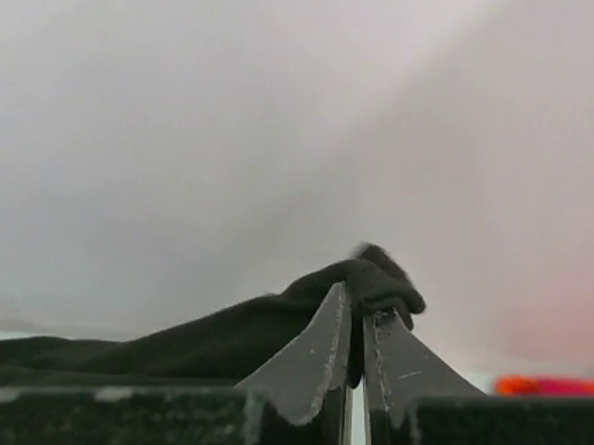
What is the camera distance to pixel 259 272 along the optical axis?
73.1 centimetres

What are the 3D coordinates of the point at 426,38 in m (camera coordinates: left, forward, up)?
(-0.121, 0.503, 0.172)

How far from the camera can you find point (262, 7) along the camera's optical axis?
513 millimetres

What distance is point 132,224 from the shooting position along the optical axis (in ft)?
2.337

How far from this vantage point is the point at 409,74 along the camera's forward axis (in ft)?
1.733

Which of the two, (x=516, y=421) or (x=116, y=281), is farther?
(x=116, y=281)

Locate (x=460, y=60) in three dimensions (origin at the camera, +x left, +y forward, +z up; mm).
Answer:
(-156, 510, 154)

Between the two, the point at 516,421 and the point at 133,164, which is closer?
the point at 516,421

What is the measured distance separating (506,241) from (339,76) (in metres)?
0.282

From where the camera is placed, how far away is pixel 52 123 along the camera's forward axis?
2.082 ft

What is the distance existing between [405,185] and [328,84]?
144 mm

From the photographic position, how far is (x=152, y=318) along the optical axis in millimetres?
824

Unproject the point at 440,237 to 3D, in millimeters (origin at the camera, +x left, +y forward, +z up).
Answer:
(-173, 647, -18)

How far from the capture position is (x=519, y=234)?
625 mm

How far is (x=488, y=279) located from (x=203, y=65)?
1.384 ft

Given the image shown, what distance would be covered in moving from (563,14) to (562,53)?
37mm

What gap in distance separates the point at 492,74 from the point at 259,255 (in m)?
0.359

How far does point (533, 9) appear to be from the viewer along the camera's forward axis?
0.469 m

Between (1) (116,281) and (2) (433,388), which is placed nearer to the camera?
(2) (433,388)

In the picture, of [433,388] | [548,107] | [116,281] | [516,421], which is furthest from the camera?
[116,281]

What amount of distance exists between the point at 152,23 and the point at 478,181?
37.0cm

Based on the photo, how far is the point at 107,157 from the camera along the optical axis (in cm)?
65.2

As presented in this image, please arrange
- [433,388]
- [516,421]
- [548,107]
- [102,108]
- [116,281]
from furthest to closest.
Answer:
[116,281] > [102,108] > [548,107] > [433,388] > [516,421]
